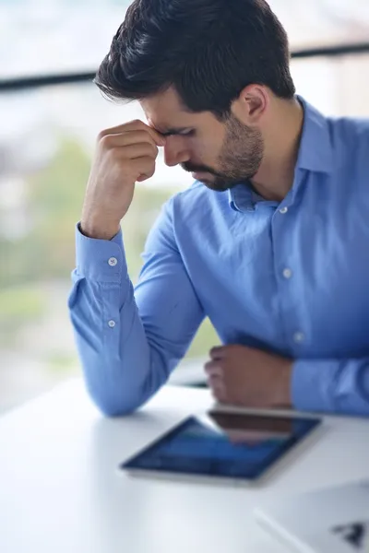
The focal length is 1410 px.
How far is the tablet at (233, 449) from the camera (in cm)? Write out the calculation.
Endpoints: (120, 468), (320, 420)
Physical size ≈ 25.3 cm
Size in pixels = √((320 - 120)² + (468 - 420)²) = 206 px
Distance = focal length · physical size / size in pixels = 1410 · 25.3 / 206 = 173.2 cm
